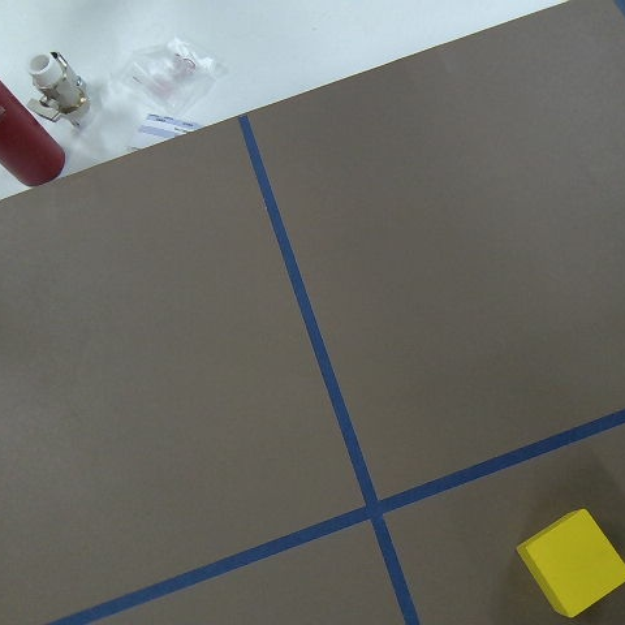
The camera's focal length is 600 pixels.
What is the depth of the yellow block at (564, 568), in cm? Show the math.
True span ~ 5.4 cm
Edges: (540, 585), (607, 540)
Apparent span = sqrt((607 - 540)**2 + (585 - 540)**2) = 81 px
Distance = focal length * true span / apparent span = 600 * 5.4 / 81 = 40.0 cm
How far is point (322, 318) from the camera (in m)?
0.526
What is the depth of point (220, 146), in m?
0.600
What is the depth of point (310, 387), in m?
0.506
